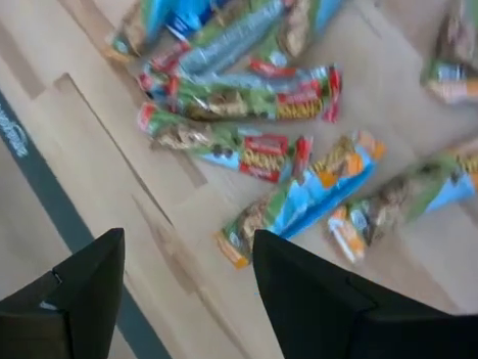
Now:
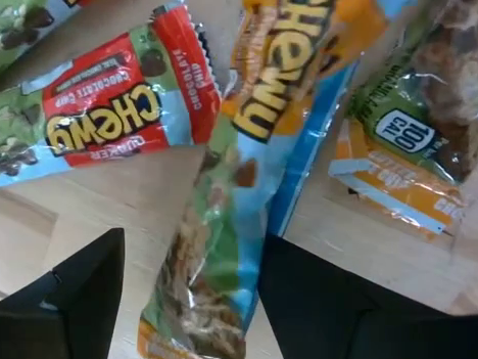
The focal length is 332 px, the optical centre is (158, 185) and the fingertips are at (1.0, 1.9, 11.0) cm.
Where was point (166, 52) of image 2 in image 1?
[296, 151]
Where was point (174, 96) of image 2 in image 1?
[290, 166]
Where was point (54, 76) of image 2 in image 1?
[252, 133]
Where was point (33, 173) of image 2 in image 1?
[224, 161]
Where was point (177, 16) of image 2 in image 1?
[306, 143]
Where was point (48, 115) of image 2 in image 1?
[246, 146]
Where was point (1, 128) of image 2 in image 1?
[226, 139]
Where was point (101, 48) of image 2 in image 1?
[276, 136]
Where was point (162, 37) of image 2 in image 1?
[298, 146]
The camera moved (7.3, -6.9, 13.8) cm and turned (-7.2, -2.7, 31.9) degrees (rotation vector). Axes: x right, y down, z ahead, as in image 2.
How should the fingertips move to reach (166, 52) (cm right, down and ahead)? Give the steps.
In image 1: (296, 151)
Lens distortion: small
Corrected for the turn = (296, 151) rotated by (7.2, 2.7, -31.9) degrees = (266, 32)
Shift in x = 266 − 166 = 100 px
Pixels from centre = 266 − 158 = 108 px
Depth = (focal length × move right − pixels from centre × move ahead) ÷ shift = (332 × 7.3 − 108 × 13.8) ÷ 100 = (2423.6 − 1490.4) ÷ 100 = 933.2 ÷ 100 = 9.3 cm
Right of the camera = (x − centre x) × depth ÷ focal length = (166 − 158) × 9.3 ÷ 332 = 0.2 cm
Down from the camera = (y − centre y) × depth ÷ focal length = (52 − 185) × 9.3 ÷ 332 = -3.7 cm
Offset = (right, down, depth) − fingertips = (0.2, -3.7, 9.3) − (1.0, 1.9, 11.0) = (-0.8, -5.6, -1.7) cm
Between the fingers? no
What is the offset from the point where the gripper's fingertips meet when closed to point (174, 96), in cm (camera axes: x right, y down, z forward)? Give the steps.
In image 1: (290, 166)
Lens distortion: small
Corrected for the turn = (290, 166) rotated by (7.2, 2.7, -31.9) degrees = (268, 50)
Shift in x = 268 − 174 = 94 px
Pixels from centre = 268 − 158 = 110 px
Depth = (focal length × move right − pixels from centre × move ahead) ÷ shift = (332 × 7.3 − 110 × 13.8) ÷ 94 = (2423.6 − 1518) ÷ 94 = 905.6 ÷ 94 = 9.6 cm
Right of the camera = (x − centre x) × depth ÷ focal length = (174 − 158) × 9.6 ÷ 332 = 0.5 cm
Down from the camera = (y − centre y) × depth ÷ focal length = (96 − 185) × 9.6 ÷ 332 = -2.6 cm
Offset = (right, down, depth) − fingertips = (0.5, -2.6, 9.6) − (1.0, 1.9, 11.0) = (-0.5, -4.5, -1.4) cm
Between the fingers? no
